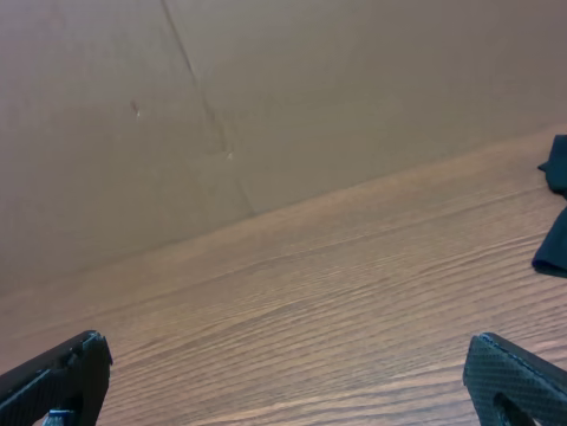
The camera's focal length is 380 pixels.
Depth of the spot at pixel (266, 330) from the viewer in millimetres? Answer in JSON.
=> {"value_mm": 391}
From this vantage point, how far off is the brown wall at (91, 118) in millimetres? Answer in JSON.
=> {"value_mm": 576}
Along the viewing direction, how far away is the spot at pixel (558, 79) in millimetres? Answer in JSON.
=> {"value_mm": 554}
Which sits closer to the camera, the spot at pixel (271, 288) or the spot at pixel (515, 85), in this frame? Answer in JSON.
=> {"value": "spot at pixel (271, 288)"}
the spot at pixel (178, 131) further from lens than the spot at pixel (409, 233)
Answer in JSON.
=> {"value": true}
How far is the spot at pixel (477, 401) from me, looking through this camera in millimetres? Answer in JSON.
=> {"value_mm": 90}
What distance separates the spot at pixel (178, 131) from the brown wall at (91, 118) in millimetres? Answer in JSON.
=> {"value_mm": 131}
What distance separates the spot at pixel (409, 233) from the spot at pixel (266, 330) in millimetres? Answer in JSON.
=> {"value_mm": 201}
